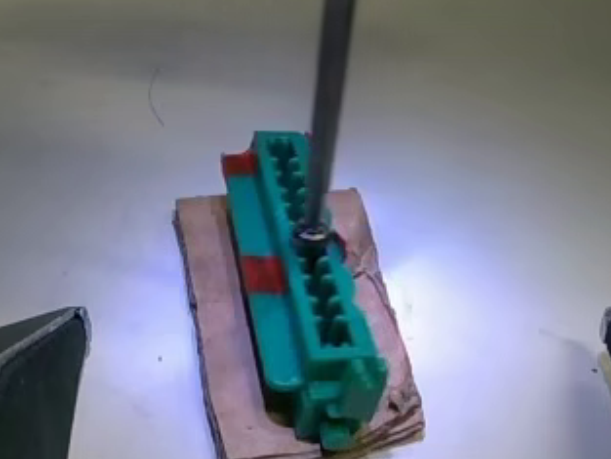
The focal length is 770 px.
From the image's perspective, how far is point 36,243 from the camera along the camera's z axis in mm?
119

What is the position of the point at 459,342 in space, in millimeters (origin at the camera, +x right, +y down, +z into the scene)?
(22, 16, 109)

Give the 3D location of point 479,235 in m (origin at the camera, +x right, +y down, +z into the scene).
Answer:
(0.028, 0.001, 0.125)

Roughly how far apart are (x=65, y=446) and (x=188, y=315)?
27 millimetres

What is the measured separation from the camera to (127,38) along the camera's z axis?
0.161m

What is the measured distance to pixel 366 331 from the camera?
9.1cm

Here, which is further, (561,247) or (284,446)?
(561,247)

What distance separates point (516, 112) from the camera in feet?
0.490

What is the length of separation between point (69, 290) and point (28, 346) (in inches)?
1.26

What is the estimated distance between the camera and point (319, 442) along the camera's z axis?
0.093m

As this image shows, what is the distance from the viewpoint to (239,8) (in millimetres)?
172

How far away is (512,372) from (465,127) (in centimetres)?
5.5

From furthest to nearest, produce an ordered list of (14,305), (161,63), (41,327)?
1. (161,63)
2. (14,305)
3. (41,327)

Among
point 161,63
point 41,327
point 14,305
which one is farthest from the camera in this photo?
point 161,63

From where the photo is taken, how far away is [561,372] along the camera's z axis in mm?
106

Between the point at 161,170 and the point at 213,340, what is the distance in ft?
0.133

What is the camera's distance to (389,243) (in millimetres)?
123

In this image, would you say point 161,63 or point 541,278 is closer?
point 541,278

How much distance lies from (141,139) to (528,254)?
0.071 m

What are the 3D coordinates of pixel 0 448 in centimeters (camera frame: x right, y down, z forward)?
(-2.9, 2.1, 7.0)

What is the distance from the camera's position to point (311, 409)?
89 mm

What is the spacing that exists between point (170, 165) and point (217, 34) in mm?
44

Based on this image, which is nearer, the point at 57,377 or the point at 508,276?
the point at 57,377
